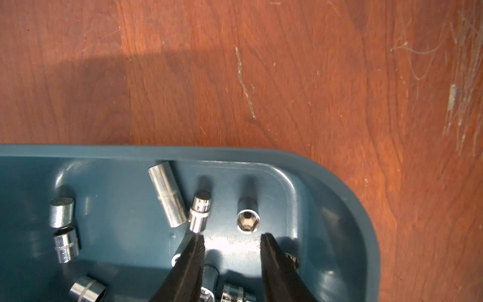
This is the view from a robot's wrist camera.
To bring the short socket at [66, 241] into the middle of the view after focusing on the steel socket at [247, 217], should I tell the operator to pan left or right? left
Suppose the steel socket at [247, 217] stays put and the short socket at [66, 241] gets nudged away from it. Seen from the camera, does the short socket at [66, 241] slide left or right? left
